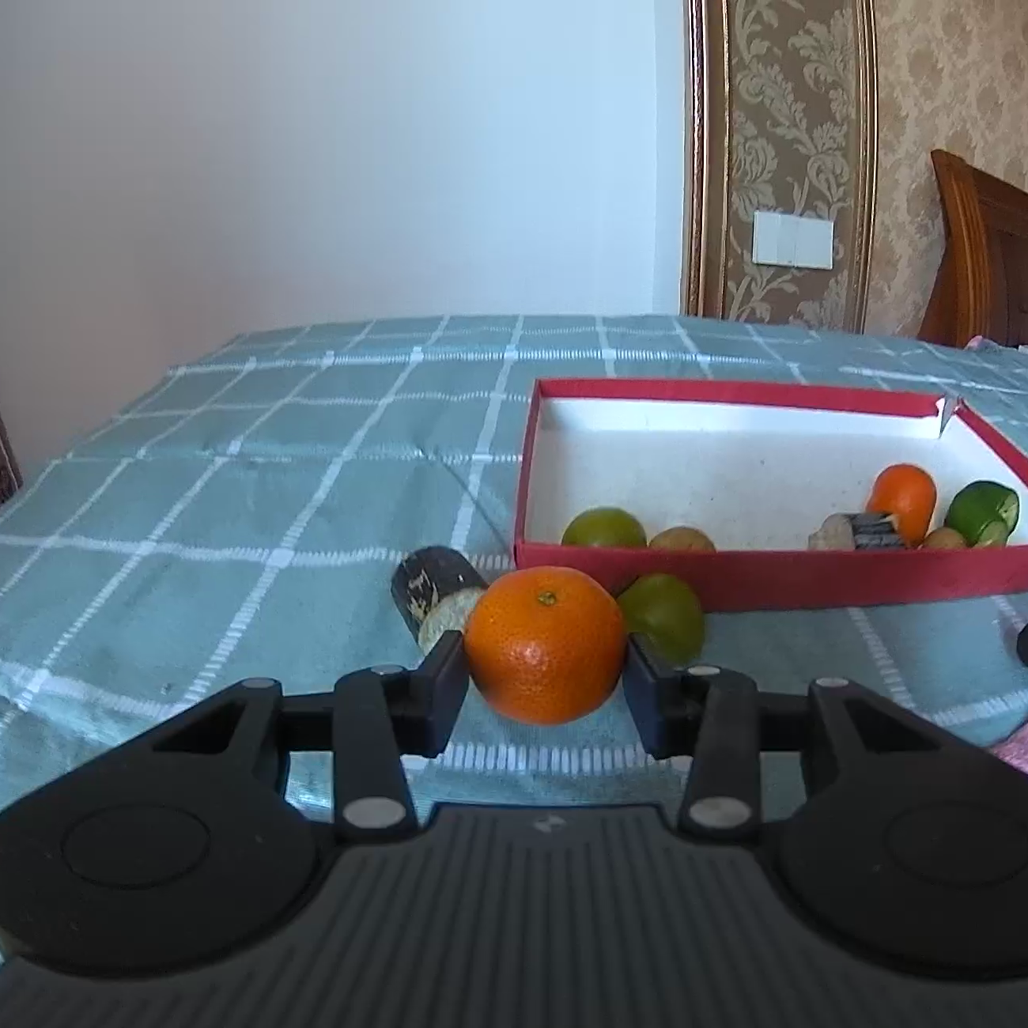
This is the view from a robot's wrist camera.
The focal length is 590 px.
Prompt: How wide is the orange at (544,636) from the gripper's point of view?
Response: 37 mm.

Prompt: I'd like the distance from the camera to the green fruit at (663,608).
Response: 185 mm.

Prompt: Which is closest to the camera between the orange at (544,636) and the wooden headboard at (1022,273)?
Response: The orange.

